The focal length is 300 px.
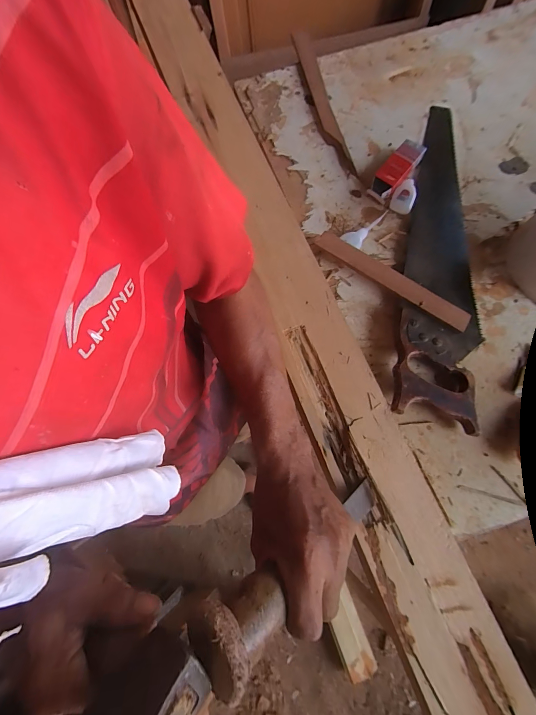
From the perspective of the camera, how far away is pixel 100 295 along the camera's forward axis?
15.6 cm

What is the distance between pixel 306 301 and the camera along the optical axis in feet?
1.344

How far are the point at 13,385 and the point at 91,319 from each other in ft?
0.148

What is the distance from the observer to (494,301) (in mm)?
447

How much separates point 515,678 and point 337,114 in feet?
2.724

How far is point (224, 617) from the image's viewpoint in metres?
0.186

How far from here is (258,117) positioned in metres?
0.571

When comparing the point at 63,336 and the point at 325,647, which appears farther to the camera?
the point at 325,647

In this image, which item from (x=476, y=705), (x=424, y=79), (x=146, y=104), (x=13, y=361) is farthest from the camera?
(x=424, y=79)

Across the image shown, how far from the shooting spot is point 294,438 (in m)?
0.289

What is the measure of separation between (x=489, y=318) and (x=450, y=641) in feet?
1.314

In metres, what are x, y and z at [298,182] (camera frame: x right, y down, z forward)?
(0.053, -0.309, 0.523)

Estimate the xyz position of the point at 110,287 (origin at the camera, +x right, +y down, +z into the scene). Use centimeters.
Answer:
(-8.6, -3.8, 16.1)

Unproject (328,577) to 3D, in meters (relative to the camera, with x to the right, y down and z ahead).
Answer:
(0.045, 0.164, 0.220)

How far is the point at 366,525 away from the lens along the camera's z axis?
1.096ft

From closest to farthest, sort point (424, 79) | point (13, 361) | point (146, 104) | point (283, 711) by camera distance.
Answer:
point (13, 361)
point (146, 104)
point (424, 79)
point (283, 711)

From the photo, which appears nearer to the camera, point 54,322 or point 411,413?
point 54,322

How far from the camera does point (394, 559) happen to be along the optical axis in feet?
1.059

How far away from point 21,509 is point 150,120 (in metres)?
0.192

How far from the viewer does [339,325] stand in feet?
1.315

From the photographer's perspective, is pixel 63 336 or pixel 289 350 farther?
pixel 289 350

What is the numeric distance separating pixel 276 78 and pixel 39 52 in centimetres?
66.2

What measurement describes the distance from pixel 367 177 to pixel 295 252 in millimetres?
216
